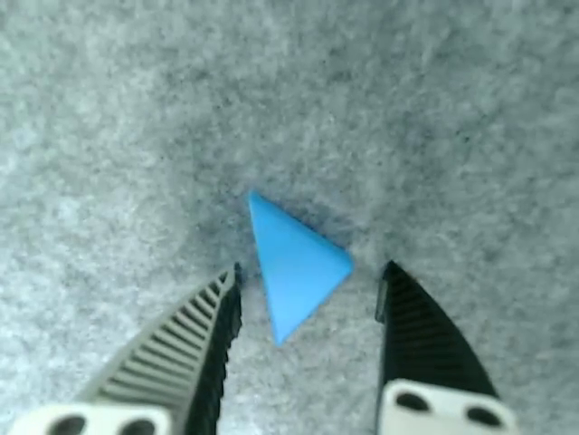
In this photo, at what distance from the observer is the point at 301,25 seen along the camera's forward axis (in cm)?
9.1

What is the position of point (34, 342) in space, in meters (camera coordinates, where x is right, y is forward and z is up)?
(-0.077, 0.125, -0.038)

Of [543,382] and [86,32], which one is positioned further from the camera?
[543,382]

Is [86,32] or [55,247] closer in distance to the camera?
[86,32]

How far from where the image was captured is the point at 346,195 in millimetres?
107

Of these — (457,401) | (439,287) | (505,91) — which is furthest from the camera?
(439,287)

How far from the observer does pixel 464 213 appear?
0.361 ft

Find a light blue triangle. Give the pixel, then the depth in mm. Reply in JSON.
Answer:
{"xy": [298, 263], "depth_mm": 109}

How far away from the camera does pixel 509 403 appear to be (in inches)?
5.64

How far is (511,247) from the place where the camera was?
11.5cm

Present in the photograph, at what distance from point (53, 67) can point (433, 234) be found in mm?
103

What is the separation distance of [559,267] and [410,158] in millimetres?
59

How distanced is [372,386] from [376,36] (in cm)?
10.8

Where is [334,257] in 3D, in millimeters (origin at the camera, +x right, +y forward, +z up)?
(12, 110, -11)

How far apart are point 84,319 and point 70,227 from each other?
0.100ft

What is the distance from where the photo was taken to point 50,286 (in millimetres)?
117

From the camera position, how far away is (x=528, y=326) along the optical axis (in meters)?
0.129

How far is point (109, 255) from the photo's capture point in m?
0.113
